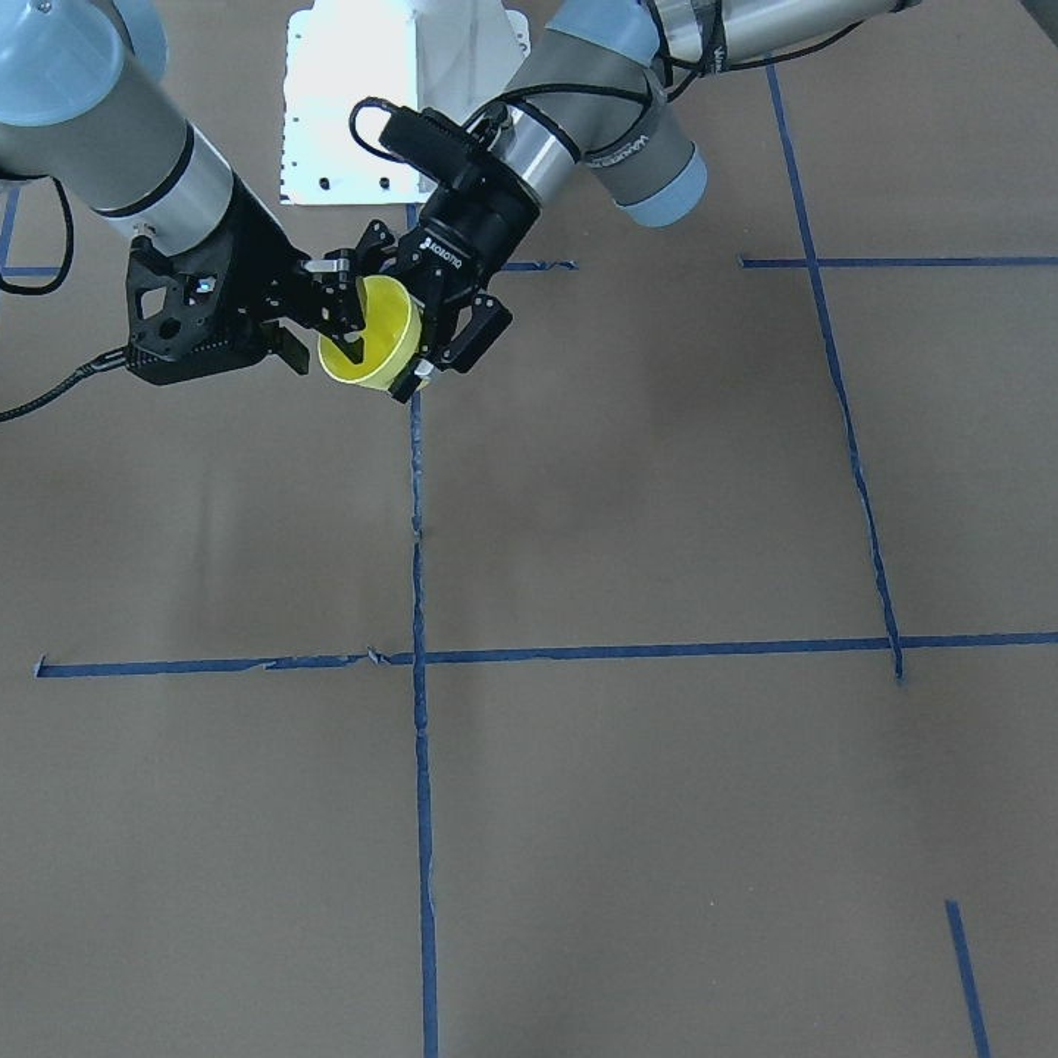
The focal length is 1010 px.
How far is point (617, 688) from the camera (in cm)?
83.2
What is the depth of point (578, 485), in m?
0.91
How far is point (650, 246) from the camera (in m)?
1.02
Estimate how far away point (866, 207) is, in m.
1.06
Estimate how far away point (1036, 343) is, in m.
1.00
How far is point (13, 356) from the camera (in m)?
0.93
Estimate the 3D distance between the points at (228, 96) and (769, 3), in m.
0.56
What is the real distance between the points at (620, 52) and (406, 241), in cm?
20.5
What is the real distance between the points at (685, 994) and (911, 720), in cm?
28.9
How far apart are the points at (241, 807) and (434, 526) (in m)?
0.28
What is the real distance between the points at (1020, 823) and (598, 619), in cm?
36.8
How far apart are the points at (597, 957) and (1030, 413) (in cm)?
64.4
